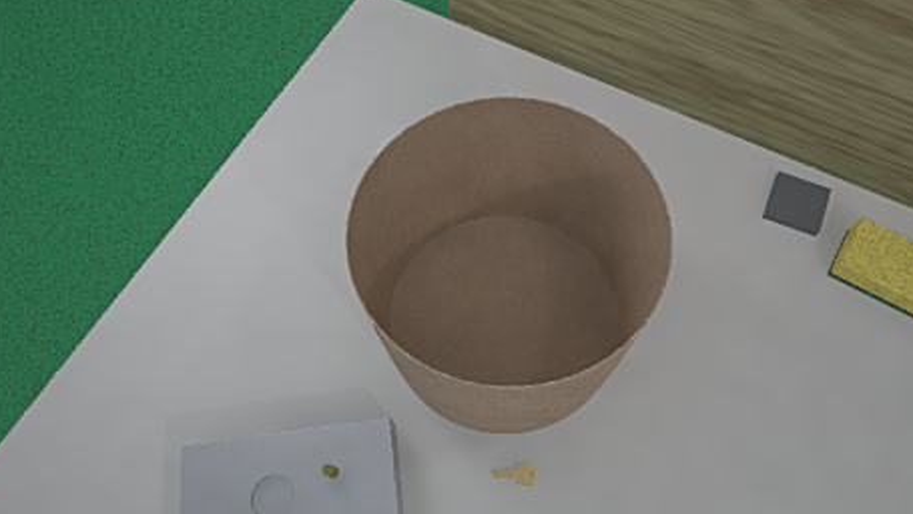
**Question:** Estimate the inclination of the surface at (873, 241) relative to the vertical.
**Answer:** about 90 degrees

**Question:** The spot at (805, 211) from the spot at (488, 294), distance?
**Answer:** about 33.7 cm

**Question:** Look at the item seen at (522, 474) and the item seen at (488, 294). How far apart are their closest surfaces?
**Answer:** about 2.8 cm

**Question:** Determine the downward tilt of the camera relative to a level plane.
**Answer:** about 64 degrees

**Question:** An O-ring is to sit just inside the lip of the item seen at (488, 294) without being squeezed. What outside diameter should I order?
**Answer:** about 22.8 cm

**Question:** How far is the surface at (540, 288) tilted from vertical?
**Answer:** about 90 degrees

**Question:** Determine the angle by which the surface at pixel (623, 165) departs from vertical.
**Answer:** about 0 degrees

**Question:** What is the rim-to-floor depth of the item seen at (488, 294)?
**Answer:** about 17.6 cm

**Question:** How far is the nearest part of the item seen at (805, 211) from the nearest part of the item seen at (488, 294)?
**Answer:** about 17.8 cm

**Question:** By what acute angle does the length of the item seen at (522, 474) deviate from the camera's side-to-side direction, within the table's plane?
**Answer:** about 6 degrees

